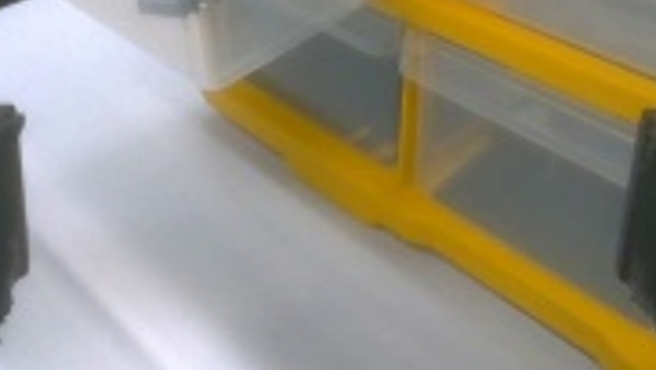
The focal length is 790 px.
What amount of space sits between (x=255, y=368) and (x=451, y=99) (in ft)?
0.412

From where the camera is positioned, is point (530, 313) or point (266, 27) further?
point (530, 313)

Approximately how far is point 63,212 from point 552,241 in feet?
0.718

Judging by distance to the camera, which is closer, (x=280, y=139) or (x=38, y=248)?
(x=38, y=248)

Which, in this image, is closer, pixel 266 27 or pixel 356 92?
pixel 266 27

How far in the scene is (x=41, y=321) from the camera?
0.323 meters

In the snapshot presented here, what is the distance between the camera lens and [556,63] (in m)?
0.255

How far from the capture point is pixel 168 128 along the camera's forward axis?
1.365 ft

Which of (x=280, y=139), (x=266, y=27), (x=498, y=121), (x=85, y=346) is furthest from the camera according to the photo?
(x=280, y=139)

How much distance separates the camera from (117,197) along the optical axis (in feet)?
1.238

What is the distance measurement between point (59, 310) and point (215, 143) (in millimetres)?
121

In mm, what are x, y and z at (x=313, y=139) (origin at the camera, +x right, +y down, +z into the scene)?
(-7, -22, 375)

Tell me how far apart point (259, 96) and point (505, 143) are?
14.5 cm

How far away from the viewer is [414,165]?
1.118 feet

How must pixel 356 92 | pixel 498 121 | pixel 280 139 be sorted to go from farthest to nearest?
pixel 280 139
pixel 356 92
pixel 498 121

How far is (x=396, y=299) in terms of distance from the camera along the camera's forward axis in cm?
33.4

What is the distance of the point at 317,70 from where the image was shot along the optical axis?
0.363 meters

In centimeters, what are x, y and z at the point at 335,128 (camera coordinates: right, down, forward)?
(0.3, -2.7, 37.3)

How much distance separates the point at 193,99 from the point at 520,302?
20.8cm

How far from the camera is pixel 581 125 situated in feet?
0.838

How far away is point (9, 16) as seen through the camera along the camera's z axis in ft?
1.666

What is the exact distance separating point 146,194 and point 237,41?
0.161 meters

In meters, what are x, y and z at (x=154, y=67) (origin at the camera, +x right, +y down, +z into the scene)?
(-0.104, -0.070, 0.459)
